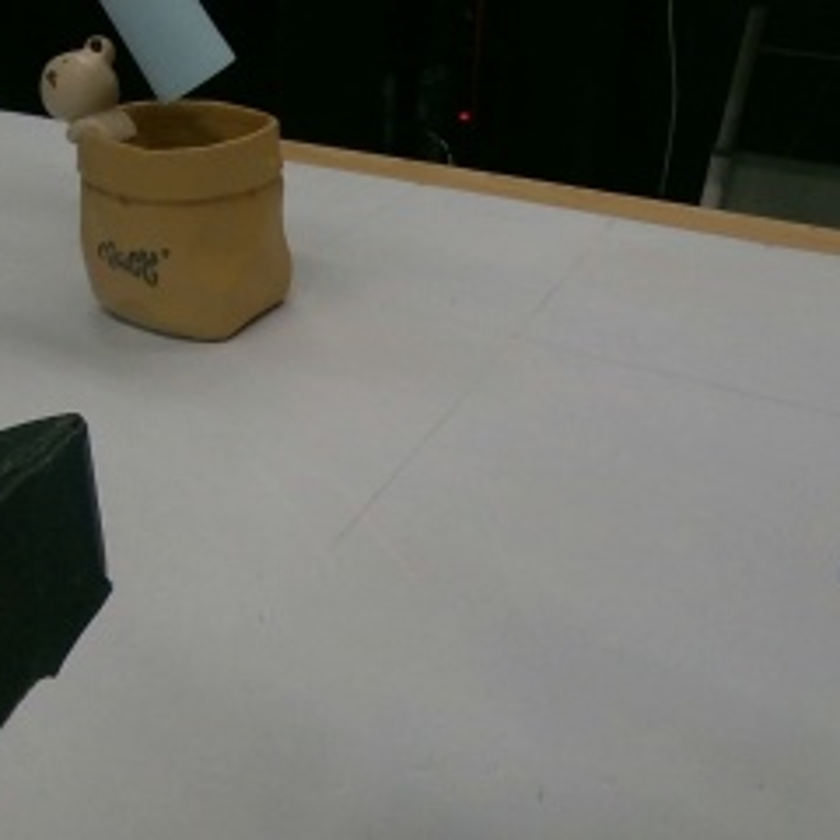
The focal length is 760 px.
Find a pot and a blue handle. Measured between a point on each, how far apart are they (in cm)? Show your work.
Pot: pixel (183, 218), depth ≈ 27.5 cm
Blue handle: pixel (166, 43), depth ≈ 26.1 cm
Difference across the image ≈ 5.7 cm
Depth difference = 27.5 - 26.1 = 1.4 cm
Straight-line distance = √(difference across the image² + depth difference²) = √(5.7² + 1.4²) = 5.9 cm
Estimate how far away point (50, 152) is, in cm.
51.8
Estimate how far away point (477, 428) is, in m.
0.256
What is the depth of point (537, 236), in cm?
39.5
